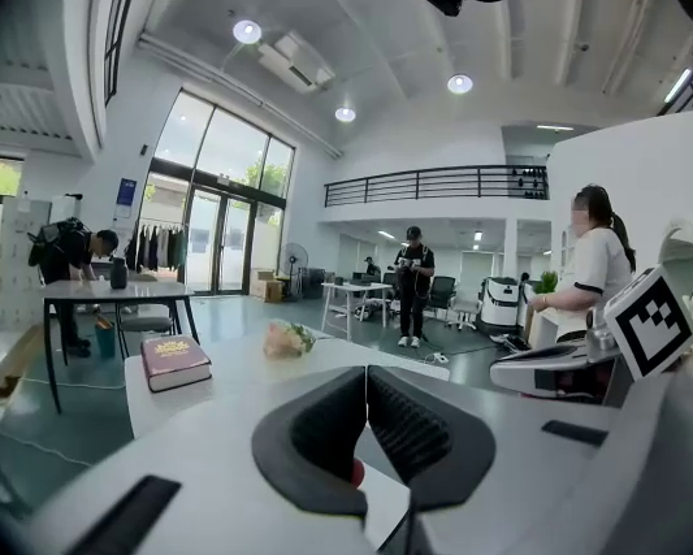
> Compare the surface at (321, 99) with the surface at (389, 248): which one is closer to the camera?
The surface at (321, 99)
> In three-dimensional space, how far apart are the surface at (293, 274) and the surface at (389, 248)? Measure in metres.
3.75 m
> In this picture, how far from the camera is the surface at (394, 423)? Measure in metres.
0.08 m
